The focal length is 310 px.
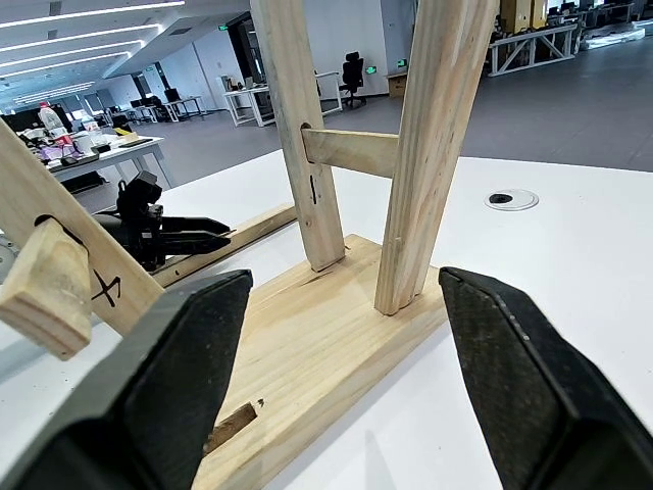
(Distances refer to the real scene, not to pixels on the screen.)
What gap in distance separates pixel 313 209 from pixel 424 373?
148mm

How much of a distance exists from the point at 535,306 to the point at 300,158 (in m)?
0.200

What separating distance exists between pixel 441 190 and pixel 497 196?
25.8 centimetres

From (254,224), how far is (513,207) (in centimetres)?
31.8

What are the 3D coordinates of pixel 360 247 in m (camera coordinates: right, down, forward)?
(0.020, -0.012, 0.298)

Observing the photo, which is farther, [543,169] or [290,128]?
[543,169]

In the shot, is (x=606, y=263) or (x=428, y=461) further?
(x=606, y=263)

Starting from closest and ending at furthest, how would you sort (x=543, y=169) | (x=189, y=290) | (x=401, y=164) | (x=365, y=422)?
(x=189, y=290), (x=401, y=164), (x=365, y=422), (x=543, y=169)

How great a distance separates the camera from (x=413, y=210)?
15.2cm

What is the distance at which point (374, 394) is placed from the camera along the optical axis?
0.640 ft

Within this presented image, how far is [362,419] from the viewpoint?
185mm

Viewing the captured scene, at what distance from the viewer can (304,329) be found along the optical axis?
0.220 m

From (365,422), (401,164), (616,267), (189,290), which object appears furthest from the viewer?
(616,267)

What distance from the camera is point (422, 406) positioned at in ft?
0.600

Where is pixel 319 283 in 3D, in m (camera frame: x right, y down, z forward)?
(-0.017, 0.020, 0.263)

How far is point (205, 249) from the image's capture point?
0.381 meters

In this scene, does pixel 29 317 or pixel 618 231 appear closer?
pixel 29 317

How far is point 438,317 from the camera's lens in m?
0.222

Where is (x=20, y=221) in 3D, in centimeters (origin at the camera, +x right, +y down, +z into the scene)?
(-16.8, -2.0, 16.1)

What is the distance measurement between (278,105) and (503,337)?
0.698ft

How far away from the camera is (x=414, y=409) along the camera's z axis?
182mm

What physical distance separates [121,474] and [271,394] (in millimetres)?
138

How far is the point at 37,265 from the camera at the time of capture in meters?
0.108
